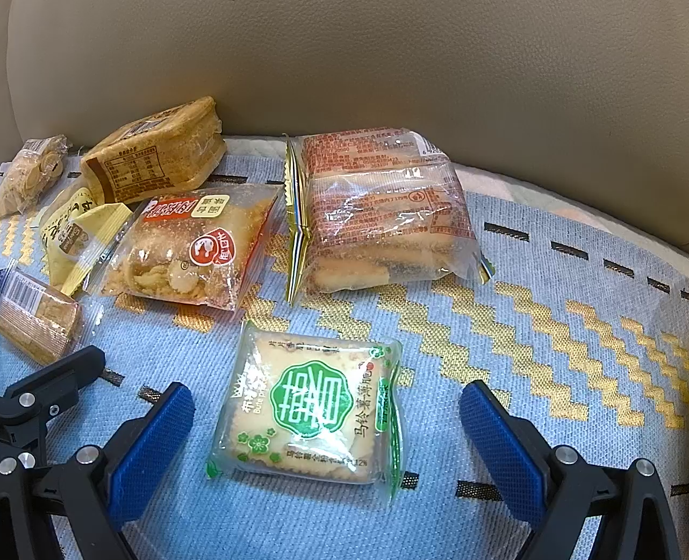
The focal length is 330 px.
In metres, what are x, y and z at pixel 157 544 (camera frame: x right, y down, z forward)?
(-0.067, 0.095, 0.075)

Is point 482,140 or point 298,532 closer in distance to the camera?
point 298,532

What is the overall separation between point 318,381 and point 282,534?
5.6 cm

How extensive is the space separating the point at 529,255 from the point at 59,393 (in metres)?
0.230

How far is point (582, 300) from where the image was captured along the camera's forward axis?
5.30 inches

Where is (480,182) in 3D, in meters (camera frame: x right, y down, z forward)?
(0.083, -0.059, 0.182)

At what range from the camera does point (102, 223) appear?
16.3cm

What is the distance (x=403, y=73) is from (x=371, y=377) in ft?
0.517

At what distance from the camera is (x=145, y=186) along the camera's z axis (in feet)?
0.567

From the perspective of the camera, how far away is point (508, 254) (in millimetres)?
153

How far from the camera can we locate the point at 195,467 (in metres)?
0.097

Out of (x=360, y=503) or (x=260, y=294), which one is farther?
(x=260, y=294)

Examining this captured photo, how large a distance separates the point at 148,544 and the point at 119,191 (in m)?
0.200

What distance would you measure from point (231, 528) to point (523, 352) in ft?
0.430

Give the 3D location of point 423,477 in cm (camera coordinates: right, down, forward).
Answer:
(2.8, 6.7, 9.5)

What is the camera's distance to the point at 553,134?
152 mm

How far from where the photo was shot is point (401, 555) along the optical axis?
78mm

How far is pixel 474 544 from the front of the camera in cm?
7.7

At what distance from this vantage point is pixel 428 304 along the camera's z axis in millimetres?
138

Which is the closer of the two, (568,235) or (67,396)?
(67,396)

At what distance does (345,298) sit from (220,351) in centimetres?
5.8
